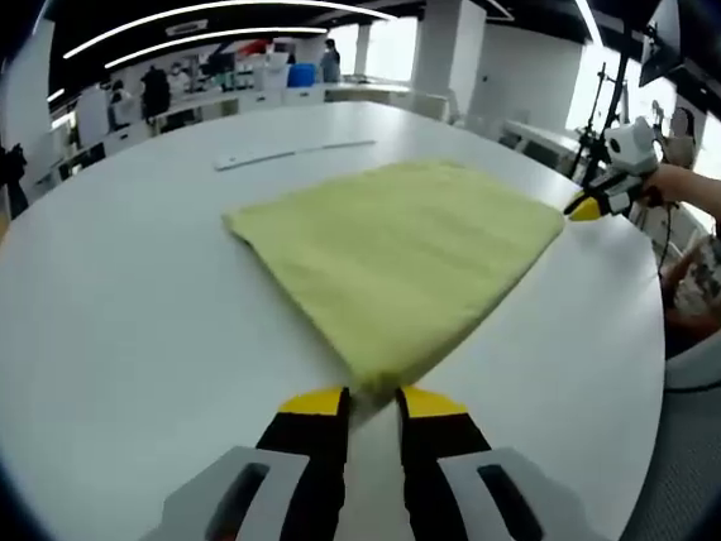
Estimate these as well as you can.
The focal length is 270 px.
[INFO] the garment at (397, 249) z-depth (cm): 20.9
[INFO] farther target (the thin pale strip at (295, 153), the spot at pixel (563, 357)): thin pale strip at (295, 153)
[INFO] proximity winner the spot at pixel (326, 84) vs the spot at pixel (539, 114): spot at pixel (326, 84)
[INFO] closest to lens, the spot at pixel (305, 57) or the spot at pixel (282, 358): spot at pixel (282, 358)
[INFO] the spot at pixel (296, 309) range from camera (cm): 16.3
[INFO] the spot at pixel (443, 464) range from camera (cm): 5.6
